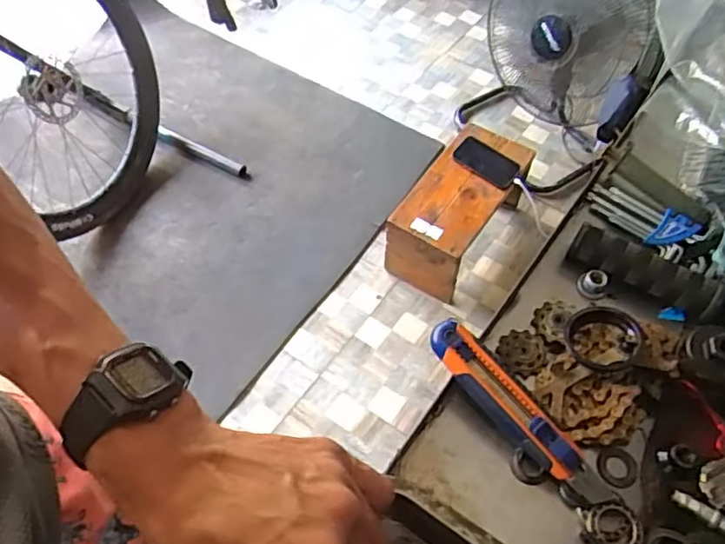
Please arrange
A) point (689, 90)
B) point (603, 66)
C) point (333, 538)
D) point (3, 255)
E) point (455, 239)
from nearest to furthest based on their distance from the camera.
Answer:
point (333, 538)
point (3, 255)
point (689, 90)
point (455, 239)
point (603, 66)

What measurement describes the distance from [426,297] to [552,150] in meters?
0.691

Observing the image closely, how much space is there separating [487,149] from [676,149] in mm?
955

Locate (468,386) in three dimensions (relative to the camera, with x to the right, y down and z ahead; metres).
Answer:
(0.080, 0.086, 0.466)

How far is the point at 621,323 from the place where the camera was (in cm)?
50.4

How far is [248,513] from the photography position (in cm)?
27.1

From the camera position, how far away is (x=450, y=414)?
48.5cm

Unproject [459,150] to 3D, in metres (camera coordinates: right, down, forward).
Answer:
(0.251, -0.313, 1.593)

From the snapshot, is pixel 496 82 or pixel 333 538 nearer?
pixel 333 538

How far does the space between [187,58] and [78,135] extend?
1.977 ft

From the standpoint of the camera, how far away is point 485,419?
470 millimetres

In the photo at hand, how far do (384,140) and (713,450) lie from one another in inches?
63.68

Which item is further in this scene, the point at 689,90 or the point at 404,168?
the point at 404,168

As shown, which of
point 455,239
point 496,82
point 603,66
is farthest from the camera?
point 496,82

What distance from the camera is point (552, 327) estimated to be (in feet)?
1.709

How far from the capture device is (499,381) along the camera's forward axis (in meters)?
0.464

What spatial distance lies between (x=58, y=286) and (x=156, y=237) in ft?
4.582

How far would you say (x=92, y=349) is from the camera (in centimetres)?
29.9

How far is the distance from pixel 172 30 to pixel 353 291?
4.079 ft

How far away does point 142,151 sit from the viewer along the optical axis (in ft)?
6.142

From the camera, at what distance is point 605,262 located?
21.37 inches

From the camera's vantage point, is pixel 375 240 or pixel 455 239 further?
pixel 375 240

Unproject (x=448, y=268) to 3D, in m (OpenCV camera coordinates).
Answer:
(0.208, -0.009, 1.484)
